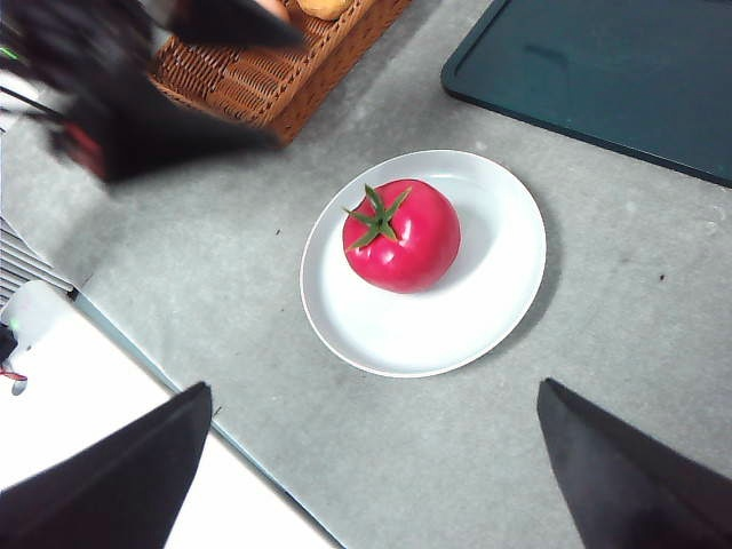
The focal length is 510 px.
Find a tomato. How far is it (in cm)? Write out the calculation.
Location: (403, 233)
Endpoints: (342, 236), (460, 236)
Size in the image = 460 − 342 = 118 px
Real size ≈ 8.1 cm
Depth = focal length × real size ÷ size in the image = 510 × 8.1 ÷ 118 = 35.0 cm
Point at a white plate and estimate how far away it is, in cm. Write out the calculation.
Location: (436, 331)
Endpoints: (334, 352), (512, 174)
Size in the image = √((512 − 334)² + (352 − 174)²) = 252 px
Real size ≈ 18.4 cm
Depth = focal length × real size ÷ size in the image = 510 × 18.4 ÷ 252 = 37.2 cm
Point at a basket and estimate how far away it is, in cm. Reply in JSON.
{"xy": [237, 92], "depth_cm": 55.0}
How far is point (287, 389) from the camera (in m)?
0.388
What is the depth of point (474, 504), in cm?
31.2
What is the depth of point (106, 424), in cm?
42.7
